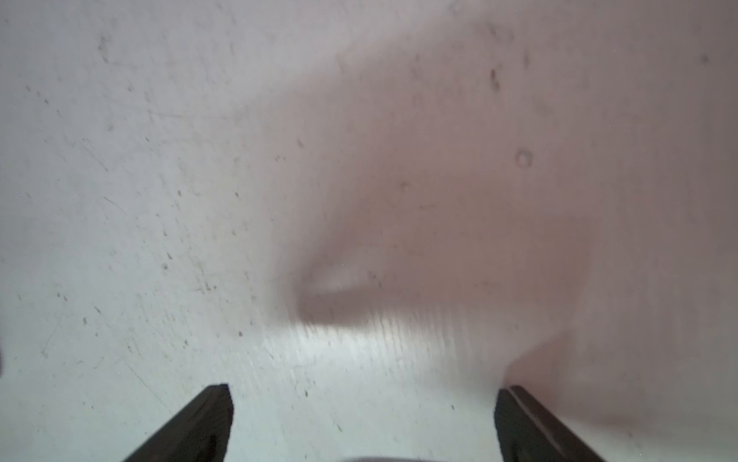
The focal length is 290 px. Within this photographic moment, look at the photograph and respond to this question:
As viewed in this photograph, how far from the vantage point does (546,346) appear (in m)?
0.092

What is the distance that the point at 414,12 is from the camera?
0.267 ft

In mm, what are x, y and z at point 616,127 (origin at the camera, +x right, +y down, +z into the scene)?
(64, -25, 75)

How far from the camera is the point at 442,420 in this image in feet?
0.355

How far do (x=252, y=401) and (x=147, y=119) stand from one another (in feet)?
0.399

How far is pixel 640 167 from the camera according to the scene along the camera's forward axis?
7.5cm

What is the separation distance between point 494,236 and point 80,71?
0.169 meters

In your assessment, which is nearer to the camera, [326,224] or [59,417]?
[326,224]

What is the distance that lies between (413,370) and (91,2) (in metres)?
0.175

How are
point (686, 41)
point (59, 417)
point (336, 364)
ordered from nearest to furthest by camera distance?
point (686, 41) < point (336, 364) < point (59, 417)

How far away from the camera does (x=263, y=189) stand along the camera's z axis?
0.107 m

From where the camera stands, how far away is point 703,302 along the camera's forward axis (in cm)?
7.7

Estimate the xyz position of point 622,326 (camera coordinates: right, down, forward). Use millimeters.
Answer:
(75, 26, 84)

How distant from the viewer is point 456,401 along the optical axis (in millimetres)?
105

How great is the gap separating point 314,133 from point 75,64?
107 millimetres

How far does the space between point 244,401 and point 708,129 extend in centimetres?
18.5

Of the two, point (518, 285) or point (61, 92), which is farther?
point (61, 92)

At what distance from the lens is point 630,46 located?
7.1 centimetres

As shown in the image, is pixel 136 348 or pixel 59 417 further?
pixel 59 417

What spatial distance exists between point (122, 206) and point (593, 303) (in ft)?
0.600

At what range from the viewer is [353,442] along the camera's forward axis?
123 millimetres

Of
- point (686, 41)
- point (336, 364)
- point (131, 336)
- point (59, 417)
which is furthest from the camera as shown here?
point (59, 417)

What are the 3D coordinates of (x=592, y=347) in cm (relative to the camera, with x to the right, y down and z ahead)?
(6.9, 3.3, 8.8)
